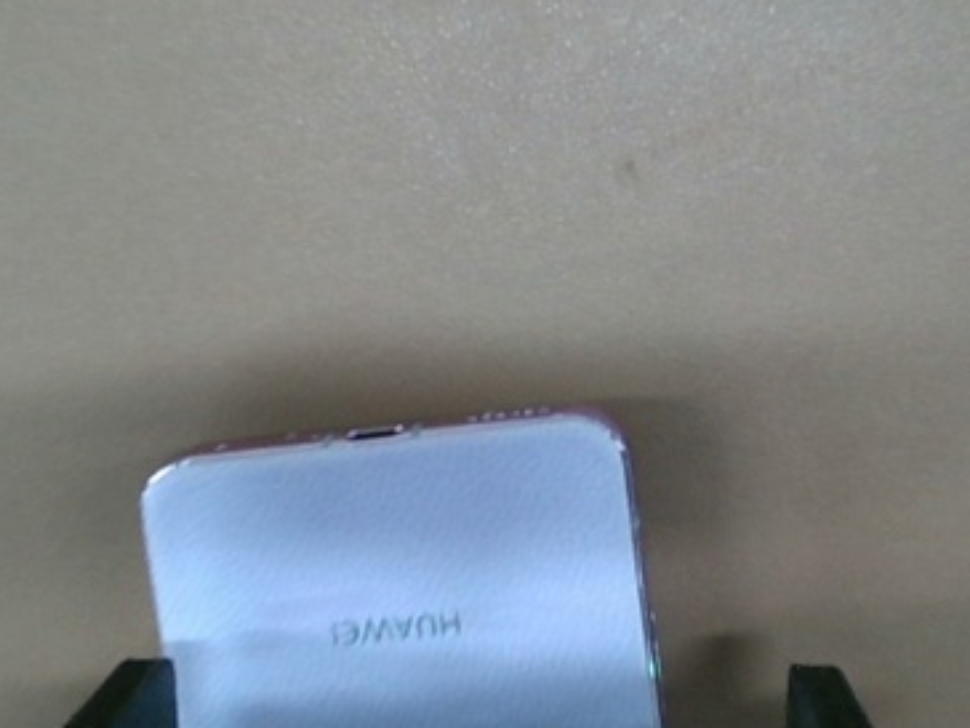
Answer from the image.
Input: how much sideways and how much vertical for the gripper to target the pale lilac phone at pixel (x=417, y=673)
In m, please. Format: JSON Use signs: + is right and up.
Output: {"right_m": -0.010, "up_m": 0.006}
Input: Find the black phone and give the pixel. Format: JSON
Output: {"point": null}
